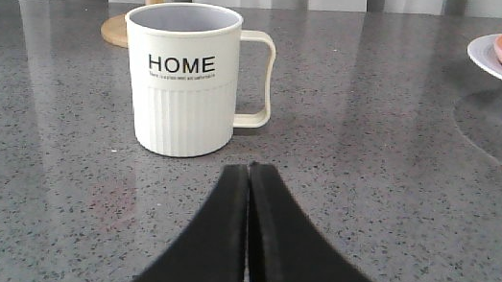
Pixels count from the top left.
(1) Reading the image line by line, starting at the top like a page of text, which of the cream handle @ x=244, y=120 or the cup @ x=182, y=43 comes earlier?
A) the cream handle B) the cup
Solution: B) the cup
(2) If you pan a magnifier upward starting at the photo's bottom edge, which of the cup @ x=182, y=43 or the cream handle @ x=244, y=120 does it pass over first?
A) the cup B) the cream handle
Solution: B) the cream handle
